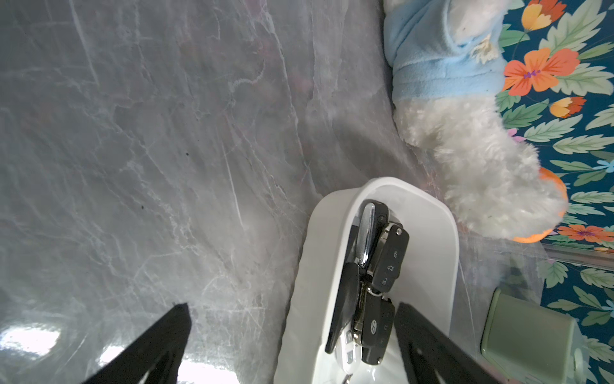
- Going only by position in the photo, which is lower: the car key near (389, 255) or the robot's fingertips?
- the robot's fingertips
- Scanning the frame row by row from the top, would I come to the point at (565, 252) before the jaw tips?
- yes
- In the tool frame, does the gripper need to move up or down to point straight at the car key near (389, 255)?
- down
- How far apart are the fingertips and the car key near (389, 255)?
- 5.8 inches
